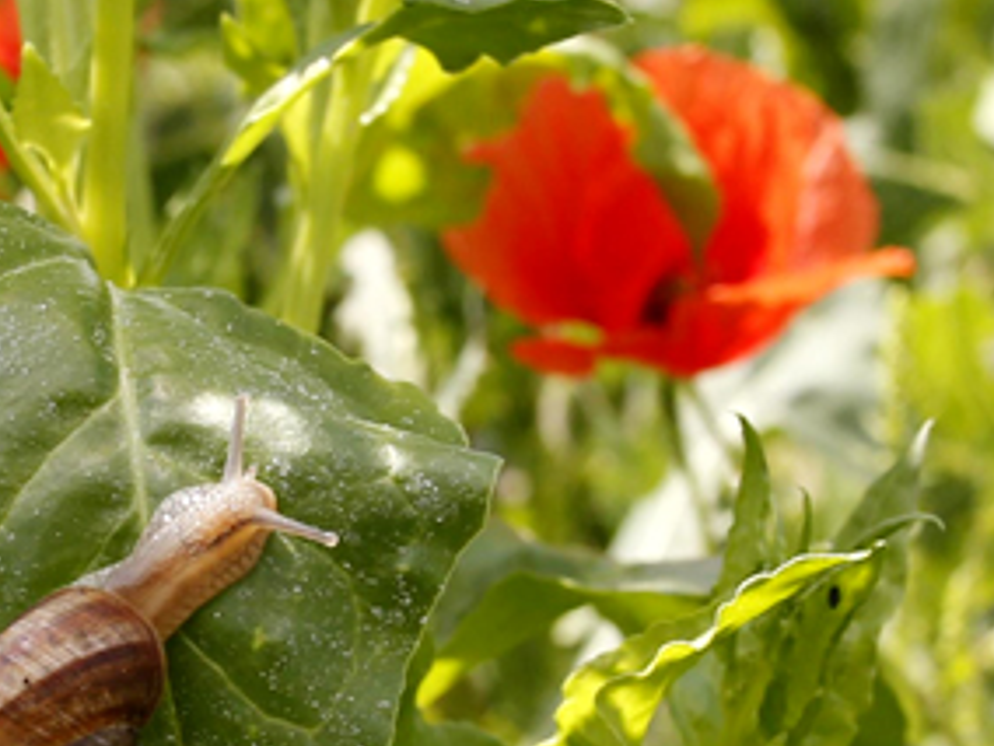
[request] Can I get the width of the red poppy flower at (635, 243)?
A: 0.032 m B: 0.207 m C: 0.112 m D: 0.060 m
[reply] D
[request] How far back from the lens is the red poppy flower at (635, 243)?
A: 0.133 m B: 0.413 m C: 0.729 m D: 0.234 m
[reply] B
